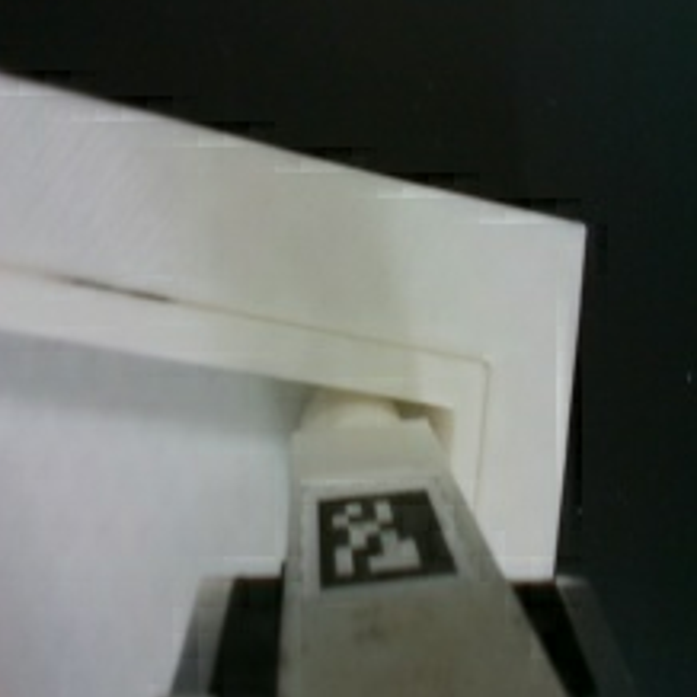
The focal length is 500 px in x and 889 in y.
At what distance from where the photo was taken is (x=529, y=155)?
0.140 meters

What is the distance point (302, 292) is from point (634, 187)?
101 mm

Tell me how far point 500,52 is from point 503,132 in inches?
0.47

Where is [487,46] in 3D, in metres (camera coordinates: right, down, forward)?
(0.038, -0.046, 0.136)

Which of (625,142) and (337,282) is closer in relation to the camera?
(337,282)

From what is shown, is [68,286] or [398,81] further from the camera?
[398,81]

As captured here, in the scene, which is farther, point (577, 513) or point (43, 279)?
point (577, 513)

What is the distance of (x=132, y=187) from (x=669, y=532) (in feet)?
0.531

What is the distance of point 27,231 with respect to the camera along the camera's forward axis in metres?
0.102

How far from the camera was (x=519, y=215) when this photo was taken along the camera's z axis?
113 millimetres

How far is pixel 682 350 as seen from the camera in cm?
15.1

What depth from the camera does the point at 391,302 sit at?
11.1cm

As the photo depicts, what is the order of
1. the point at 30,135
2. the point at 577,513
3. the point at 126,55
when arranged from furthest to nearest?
1. the point at 577,513
2. the point at 126,55
3. the point at 30,135

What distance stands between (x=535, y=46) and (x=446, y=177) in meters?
0.031

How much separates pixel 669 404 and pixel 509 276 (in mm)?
75

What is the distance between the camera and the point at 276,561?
0.464 feet

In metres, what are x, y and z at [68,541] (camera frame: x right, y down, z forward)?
(-0.074, 0.029, 0.135)

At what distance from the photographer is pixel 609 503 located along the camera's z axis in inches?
6.05

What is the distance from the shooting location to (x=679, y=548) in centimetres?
15.8

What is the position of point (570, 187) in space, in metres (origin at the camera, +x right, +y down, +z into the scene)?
(0.063, -0.026, 0.142)

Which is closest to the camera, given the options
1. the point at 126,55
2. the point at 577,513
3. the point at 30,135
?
the point at 30,135

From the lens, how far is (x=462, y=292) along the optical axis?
11.3cm

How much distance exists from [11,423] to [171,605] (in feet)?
0.158
